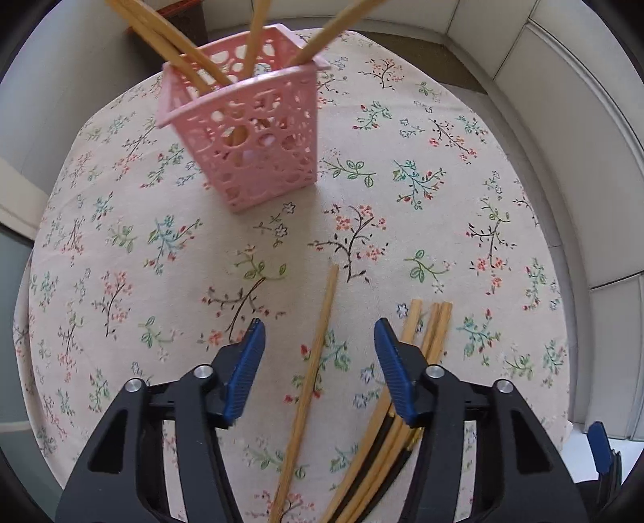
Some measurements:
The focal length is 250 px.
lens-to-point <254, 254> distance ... 16.4 cm
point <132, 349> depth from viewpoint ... 14.1 cm
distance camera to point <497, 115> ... 58.8 cm
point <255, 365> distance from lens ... 9.5 cm
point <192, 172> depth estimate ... 18.1 cm
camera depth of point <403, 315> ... 15.6 cm
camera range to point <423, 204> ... 17.7 cm
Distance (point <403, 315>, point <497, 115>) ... 89.8 cm
